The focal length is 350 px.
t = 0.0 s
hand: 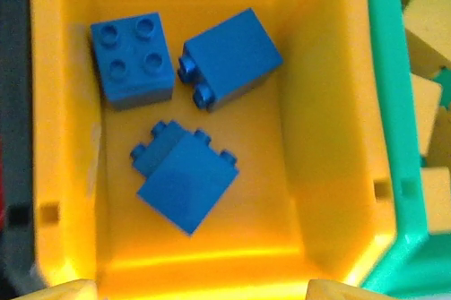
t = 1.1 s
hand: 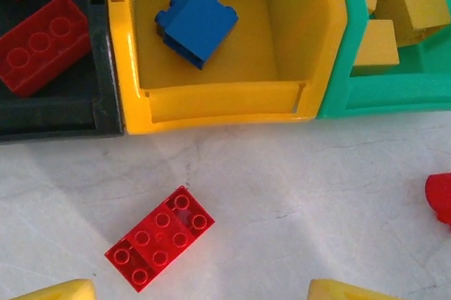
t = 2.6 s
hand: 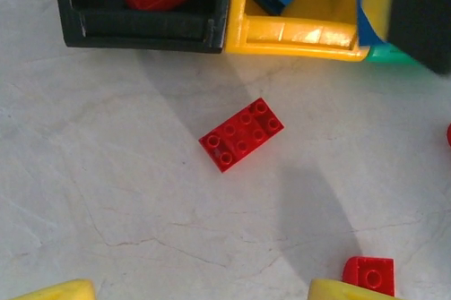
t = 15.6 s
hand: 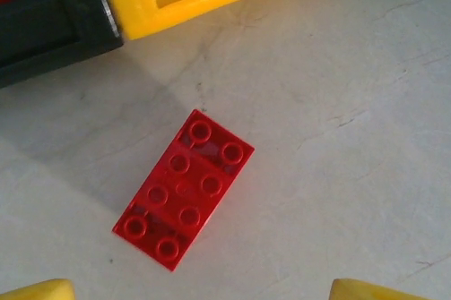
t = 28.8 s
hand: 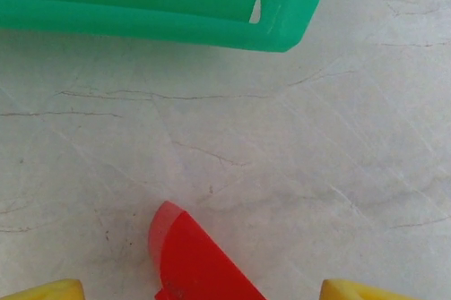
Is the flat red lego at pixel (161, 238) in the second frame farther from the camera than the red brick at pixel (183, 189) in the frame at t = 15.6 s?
Yep
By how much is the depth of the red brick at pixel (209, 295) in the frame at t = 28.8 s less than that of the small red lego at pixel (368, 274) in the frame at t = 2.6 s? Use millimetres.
176mm
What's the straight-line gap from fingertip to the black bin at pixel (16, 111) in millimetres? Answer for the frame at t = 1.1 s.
~154mm
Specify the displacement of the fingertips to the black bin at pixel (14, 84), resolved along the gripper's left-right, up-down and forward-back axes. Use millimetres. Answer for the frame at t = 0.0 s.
Left 61mm, up 46mm and forward 46mm
